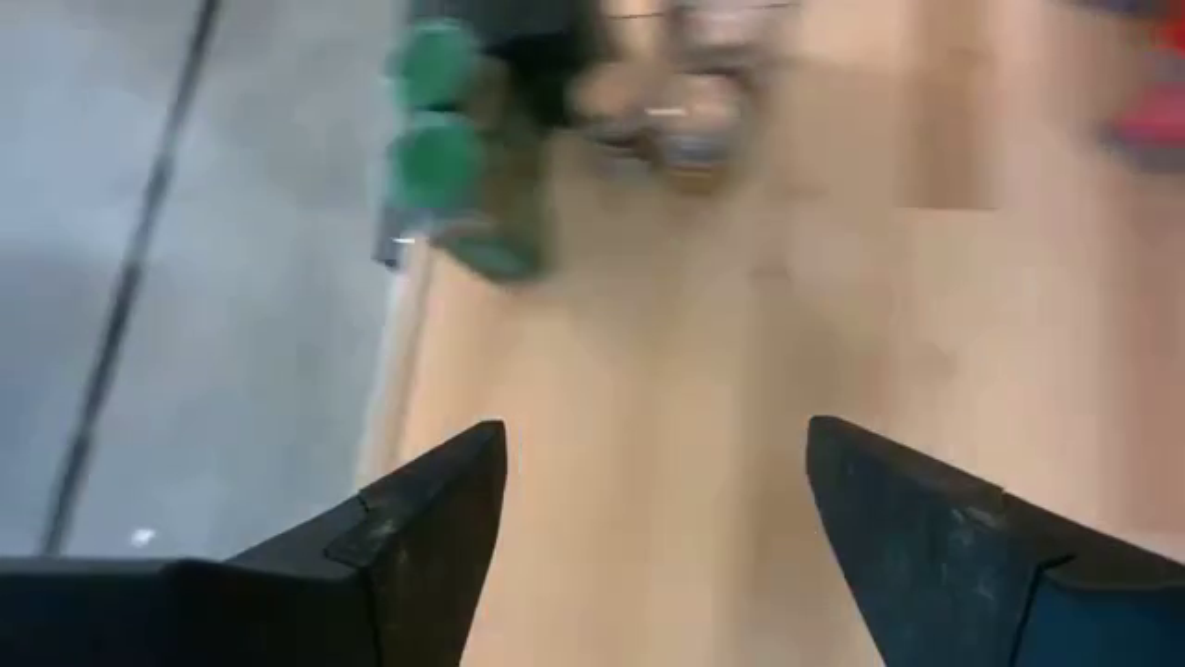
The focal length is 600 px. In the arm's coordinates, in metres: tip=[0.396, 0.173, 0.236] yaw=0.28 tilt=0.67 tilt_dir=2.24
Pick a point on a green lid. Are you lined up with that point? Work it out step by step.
Green lid: pixel (434, 65)
Where the gripper would land if it went straight down: (735, 479)
Error right in the picture ~ -0.102 m
Error up in the picture ~ 0.163 m
Picture right, in the arm's axes = (cos(yaw), sin(yaw)) = (cos(0.28), sin(0.28)) = (0.961, 0.276)
Picture up, in the arm's axes = (-sin(yaw), cos(yaw)) = (-0.276, 0.961)
Move = error right * picture right + error up * picture up = -0.102 * (0.961, 0.276) + 0.163 * (-0.276, 0.961) = (-0.143, 0.128) m
Goal = tip + move = (0.396, 0.173) + (-0.143, 0.128) = (0.253, 0.301) m
Distance to move = sqrt((-0.143)**2 + 0.128**2) = 0.192 m
Lined up (within 0.02 m)? 0.192 >= 0.02, so no
